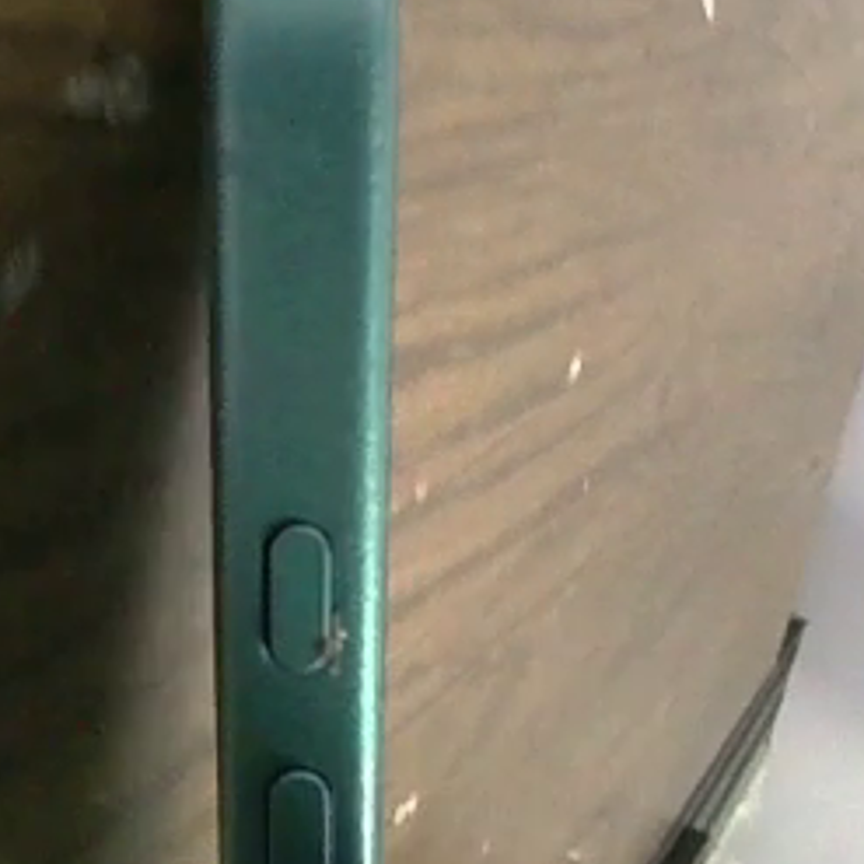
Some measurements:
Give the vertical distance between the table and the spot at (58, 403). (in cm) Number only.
0.0
